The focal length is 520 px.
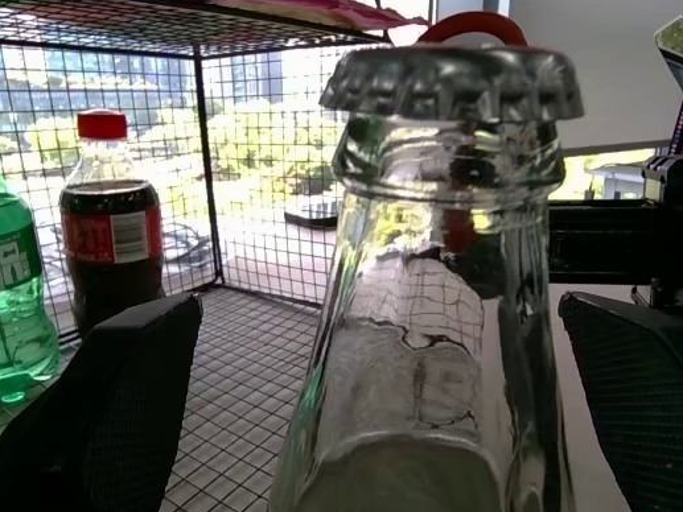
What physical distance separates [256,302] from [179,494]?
22.6 cm

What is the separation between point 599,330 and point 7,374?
1.030 feet

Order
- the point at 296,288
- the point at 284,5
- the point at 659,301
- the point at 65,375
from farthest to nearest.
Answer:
the point at 296,288 → the point at 284,5 → the point at 659,301 → the point at 65,375

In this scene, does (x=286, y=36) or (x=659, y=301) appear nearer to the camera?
(x=659, y=301)

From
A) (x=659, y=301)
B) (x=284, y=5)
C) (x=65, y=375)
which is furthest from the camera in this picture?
(x=284, y=5)

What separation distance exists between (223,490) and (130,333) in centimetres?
18.8

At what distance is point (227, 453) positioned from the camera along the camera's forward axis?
255 millimetres

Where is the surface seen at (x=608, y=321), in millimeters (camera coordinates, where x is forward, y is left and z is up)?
(84, -43, -11)

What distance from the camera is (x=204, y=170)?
0.50 m

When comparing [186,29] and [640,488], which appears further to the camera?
[186,29]

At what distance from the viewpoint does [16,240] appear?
27.8 centimetres

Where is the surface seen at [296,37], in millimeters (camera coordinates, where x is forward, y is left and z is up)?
(351, 29, 145)

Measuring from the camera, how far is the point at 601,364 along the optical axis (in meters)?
0.09

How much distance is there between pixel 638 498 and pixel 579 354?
0.088 ft

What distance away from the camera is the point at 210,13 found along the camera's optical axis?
0.851ft

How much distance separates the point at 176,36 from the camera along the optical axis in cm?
33.7

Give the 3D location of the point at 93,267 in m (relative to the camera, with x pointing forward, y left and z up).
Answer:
(0.320, 0.152, -0.007)

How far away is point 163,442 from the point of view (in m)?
0.08

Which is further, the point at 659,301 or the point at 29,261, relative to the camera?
the point at 29,261

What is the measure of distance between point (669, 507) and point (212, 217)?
0.49 meters

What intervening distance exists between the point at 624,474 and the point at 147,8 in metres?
0.25

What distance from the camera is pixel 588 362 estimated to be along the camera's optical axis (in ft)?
0.30

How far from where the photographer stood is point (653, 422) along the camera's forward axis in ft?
0.23
